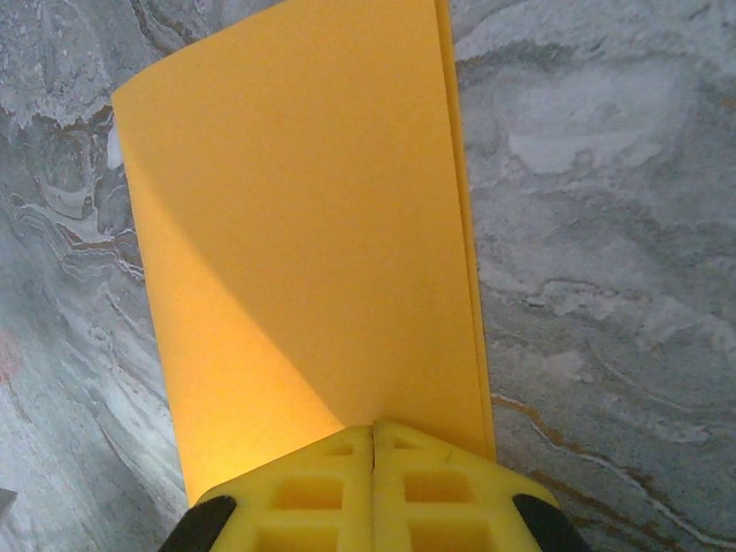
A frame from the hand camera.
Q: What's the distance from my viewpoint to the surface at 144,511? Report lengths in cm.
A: 16.2
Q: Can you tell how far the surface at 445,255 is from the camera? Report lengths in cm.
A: 8.1
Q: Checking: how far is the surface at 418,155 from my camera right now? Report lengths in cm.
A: 8.1
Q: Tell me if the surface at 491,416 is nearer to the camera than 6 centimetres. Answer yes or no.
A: no
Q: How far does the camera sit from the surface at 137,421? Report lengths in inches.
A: 6.1
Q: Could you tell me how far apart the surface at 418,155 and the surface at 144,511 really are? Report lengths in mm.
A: 162
